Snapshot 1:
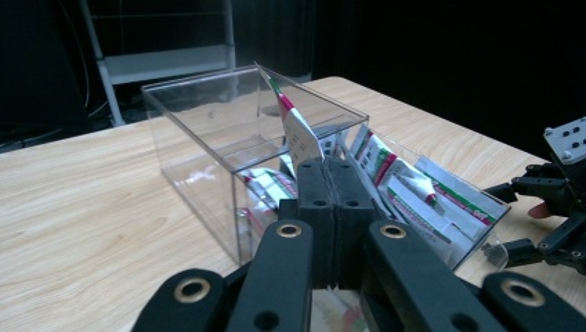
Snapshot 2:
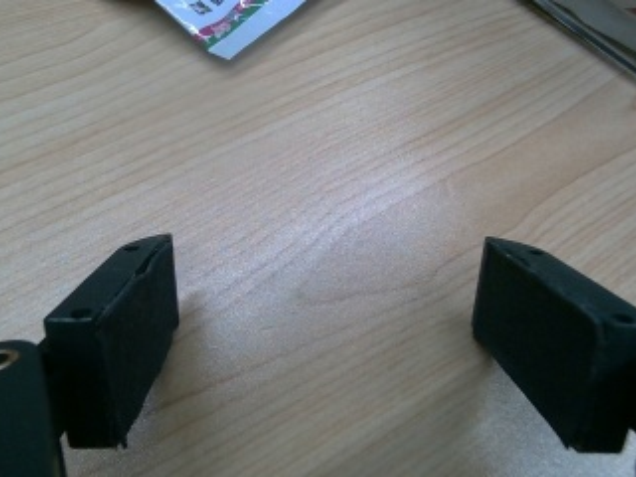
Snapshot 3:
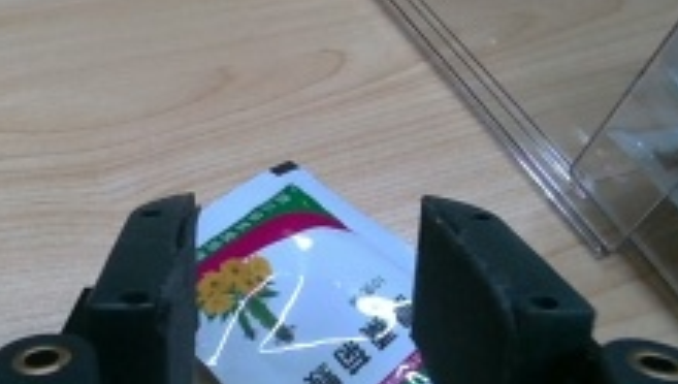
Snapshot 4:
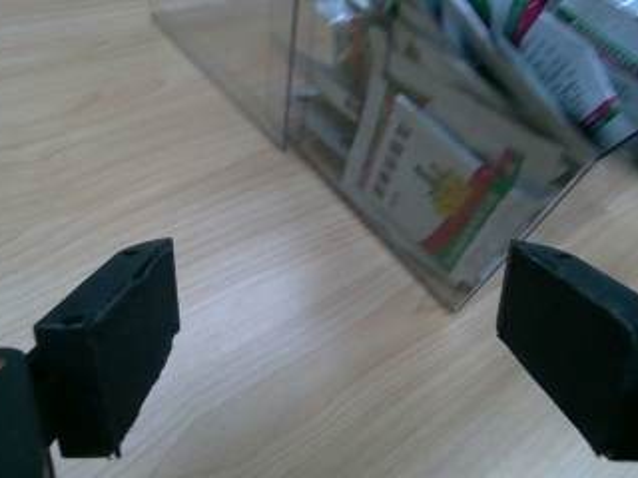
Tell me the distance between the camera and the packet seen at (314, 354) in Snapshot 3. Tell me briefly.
15.4 cm or so.
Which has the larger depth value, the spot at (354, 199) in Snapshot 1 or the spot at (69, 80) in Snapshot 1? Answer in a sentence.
I'd go with the spot at (69, 80) in Snapshot 1.
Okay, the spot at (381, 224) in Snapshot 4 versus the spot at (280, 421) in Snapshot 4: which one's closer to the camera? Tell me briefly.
The spot at (280, 421) in Snapshot 4, I think.
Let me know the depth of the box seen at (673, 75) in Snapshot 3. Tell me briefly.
Roughly 17.2 cm.
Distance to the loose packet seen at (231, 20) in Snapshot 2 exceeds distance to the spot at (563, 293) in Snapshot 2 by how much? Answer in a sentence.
That's about 7.8 cm.
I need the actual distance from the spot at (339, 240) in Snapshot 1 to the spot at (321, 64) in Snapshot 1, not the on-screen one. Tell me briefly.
Best guess: 155.2 cm.
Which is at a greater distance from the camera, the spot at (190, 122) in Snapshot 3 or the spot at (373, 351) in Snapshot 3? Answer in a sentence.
The farther one is the spot at (190, 122) in Snapshot 3.
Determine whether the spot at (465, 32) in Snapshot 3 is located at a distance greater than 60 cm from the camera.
No
